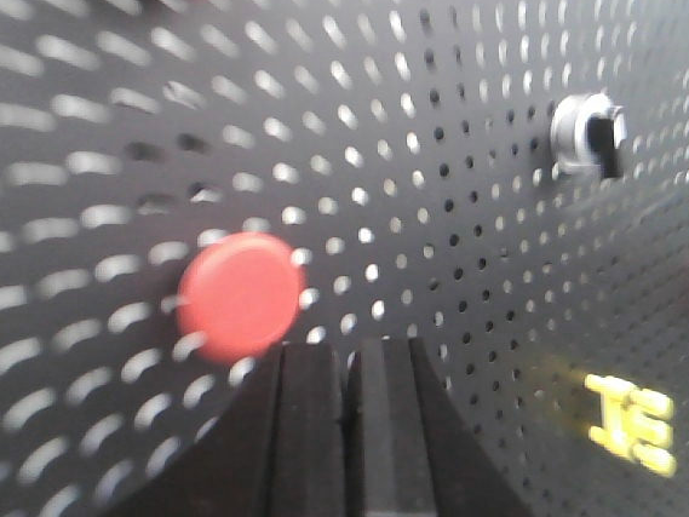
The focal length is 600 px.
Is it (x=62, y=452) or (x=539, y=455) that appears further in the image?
(x=539, y=455)

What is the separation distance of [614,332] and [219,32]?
280 millimetres

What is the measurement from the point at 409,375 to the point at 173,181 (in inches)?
4.55

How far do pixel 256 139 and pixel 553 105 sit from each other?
0.167 m

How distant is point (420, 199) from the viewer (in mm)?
248

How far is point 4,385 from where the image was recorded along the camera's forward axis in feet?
0.554

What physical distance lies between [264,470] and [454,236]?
7.99 inches

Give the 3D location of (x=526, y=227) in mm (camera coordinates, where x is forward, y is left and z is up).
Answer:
(293, -89, 15)

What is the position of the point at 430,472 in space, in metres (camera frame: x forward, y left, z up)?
(0.077, -0.011, -0.027)

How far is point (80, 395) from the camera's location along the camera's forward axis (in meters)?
0.181

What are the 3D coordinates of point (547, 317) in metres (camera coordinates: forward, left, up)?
(0.312, -0.105, -0.030)

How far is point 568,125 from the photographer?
28.9 centimetres

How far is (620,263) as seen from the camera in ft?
1.146

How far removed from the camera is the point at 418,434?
85mm

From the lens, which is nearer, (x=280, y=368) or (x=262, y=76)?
(x=280, y=368)

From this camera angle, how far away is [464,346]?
0.903 feet

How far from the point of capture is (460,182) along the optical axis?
26.1 cm

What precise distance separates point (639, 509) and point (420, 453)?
0.381 metres

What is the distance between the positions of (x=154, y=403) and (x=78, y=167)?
3.03 inches

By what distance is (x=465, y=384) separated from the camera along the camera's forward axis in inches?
10.97

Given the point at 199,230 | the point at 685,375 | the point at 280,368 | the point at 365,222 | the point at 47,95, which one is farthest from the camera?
the point at 685,375

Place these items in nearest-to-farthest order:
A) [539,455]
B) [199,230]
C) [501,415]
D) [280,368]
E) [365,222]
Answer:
[280,368] < [199,230] < [365,222] < [501,415] < [539,455]

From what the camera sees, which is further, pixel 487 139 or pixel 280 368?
pixel 487 139
